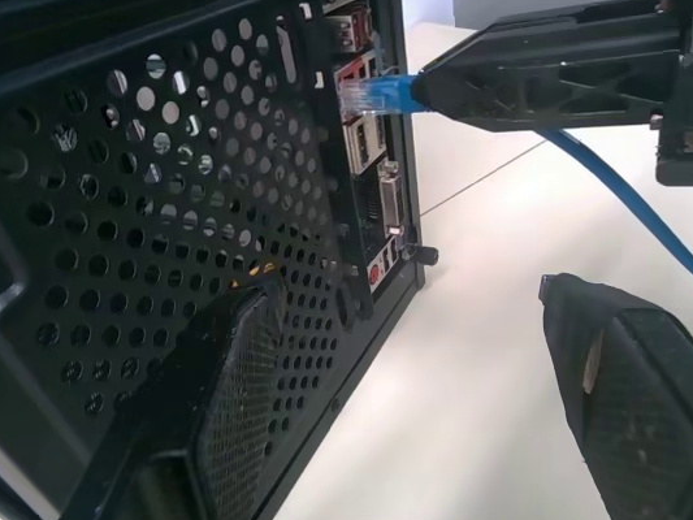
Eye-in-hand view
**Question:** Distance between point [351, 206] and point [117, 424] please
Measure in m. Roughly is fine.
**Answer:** It comes to 0.15 m.

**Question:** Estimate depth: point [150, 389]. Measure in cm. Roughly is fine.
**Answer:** It's roughly 7 cm from the lens.

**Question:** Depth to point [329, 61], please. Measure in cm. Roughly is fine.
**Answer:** 17 cm from the camera.

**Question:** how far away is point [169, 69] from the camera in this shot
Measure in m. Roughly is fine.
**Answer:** Its depth is about 0.12 m.

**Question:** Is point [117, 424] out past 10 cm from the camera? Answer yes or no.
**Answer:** No

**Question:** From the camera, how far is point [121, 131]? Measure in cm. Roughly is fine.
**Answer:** Maybe 11 cm.

